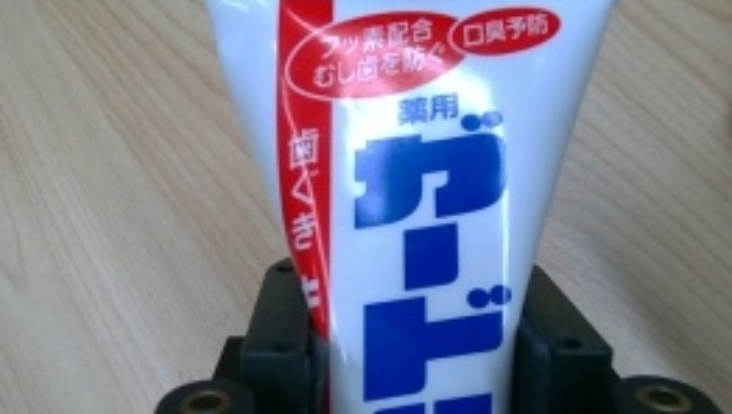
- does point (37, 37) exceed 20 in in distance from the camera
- no
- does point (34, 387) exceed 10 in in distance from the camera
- no
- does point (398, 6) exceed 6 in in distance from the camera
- no
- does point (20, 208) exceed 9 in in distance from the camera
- no
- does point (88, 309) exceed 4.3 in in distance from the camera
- yes
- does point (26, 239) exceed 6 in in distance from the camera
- yes
